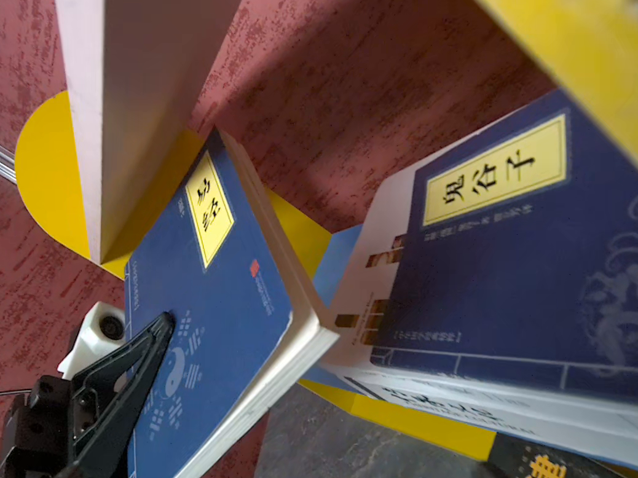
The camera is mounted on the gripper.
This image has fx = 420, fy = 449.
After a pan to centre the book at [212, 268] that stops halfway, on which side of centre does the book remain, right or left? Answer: Left
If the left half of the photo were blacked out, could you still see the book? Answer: No
